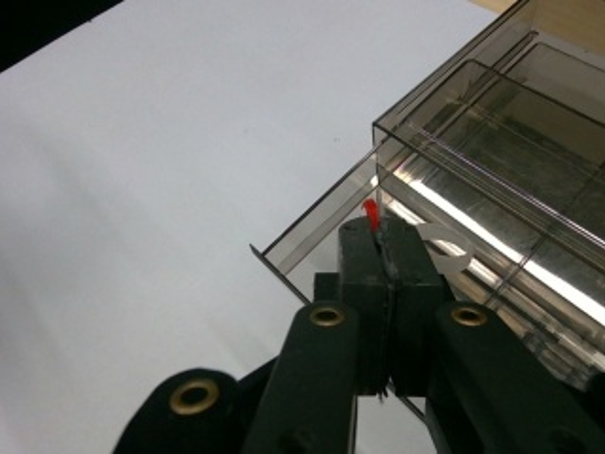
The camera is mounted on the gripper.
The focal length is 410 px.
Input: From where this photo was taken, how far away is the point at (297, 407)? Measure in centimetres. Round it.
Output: 5 centimetres
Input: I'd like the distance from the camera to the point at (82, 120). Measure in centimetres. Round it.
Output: 37 centimetres
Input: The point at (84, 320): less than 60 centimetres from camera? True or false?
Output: true
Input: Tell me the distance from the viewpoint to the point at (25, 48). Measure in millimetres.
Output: 477 millimetres
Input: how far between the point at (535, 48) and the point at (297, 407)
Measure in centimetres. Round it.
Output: 24 centimetres
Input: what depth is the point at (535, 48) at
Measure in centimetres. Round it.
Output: 22 centimetres
